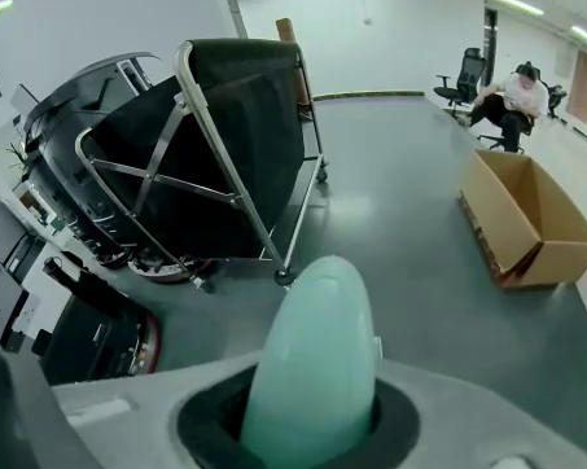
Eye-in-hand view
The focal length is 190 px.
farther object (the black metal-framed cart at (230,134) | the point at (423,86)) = The point at (423,86)
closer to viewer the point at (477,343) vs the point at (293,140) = The point at (477,343)
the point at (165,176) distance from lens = 42 centimeters
